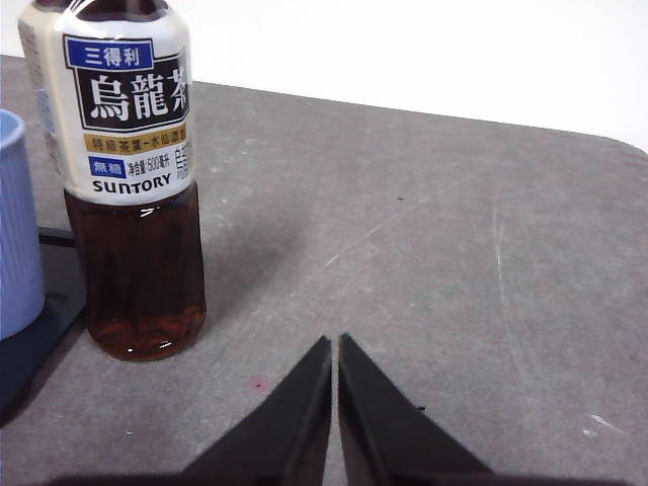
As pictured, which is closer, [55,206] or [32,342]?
[32,342]

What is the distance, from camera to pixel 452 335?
0.978 ft

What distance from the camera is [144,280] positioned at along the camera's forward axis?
0.737 ft

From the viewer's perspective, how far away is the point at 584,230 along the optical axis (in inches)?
17.28

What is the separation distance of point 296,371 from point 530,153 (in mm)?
584

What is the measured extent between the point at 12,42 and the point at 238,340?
66.1 cm

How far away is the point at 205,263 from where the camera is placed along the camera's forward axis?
328mm

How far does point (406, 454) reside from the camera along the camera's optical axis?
0.070m

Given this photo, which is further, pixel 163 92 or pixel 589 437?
pixel 589 437

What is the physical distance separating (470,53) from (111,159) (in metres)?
0.565

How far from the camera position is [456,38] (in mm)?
617

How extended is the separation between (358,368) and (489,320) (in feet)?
0.788

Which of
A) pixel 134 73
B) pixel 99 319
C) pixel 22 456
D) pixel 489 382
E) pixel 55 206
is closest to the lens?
pixel 134 73

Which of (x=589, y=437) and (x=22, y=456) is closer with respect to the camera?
(x=22, y=456)

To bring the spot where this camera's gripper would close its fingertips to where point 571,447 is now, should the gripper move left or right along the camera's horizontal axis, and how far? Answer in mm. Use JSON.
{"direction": "right", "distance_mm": 124}

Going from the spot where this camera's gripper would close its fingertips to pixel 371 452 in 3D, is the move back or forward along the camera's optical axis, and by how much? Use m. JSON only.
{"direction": "back", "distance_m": 0.048}

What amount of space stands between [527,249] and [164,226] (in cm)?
30.9

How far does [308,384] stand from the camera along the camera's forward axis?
9.3cm

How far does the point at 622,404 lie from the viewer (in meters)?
0.267

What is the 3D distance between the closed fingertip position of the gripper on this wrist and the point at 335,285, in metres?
0.202

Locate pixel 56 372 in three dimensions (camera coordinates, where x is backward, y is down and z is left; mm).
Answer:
(-239, 68, 144)

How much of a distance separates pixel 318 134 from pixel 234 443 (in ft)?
1.707

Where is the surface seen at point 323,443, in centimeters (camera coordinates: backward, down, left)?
(-10.3, 4.6, 0.2)

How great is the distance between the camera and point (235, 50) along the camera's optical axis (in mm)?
655

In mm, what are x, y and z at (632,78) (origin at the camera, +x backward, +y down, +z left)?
(-618, -221, -406)

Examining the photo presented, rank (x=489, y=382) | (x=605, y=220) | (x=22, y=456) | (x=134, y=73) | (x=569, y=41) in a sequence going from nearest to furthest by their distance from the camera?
(x=134, y=73), (x=22, y=456), (x=489, y=382), (x=605, y=220), (x=569, y=41)

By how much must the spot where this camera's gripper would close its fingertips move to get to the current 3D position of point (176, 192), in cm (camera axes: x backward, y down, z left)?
(-8.7, -5.2, 7.2)
